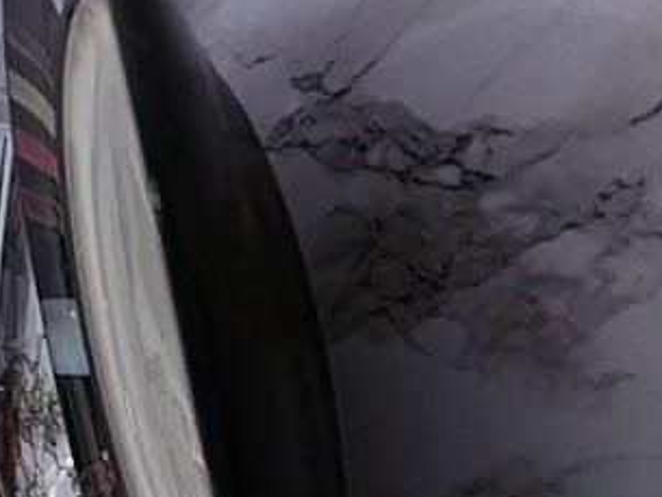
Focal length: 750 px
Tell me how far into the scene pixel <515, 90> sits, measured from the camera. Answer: Approximately 121 millimeters.
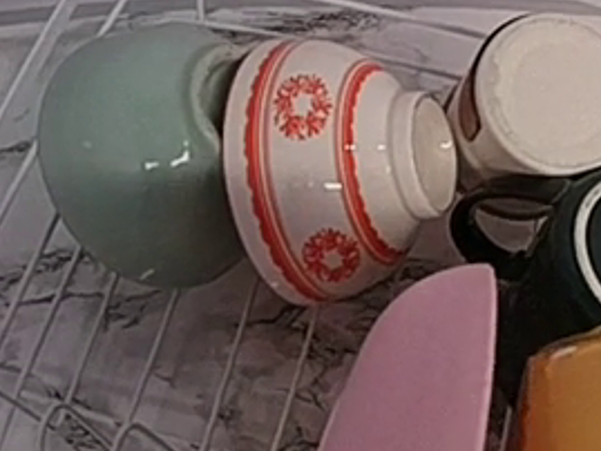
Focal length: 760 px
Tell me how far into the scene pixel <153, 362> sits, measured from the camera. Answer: Approximately 331 millimeters.
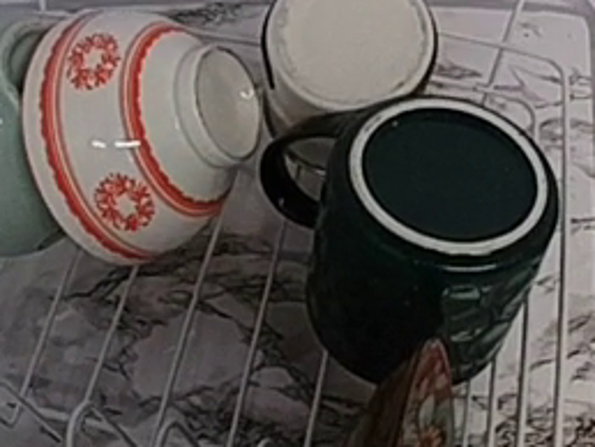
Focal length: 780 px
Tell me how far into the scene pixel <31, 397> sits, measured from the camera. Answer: Approximately 325 millimeters.
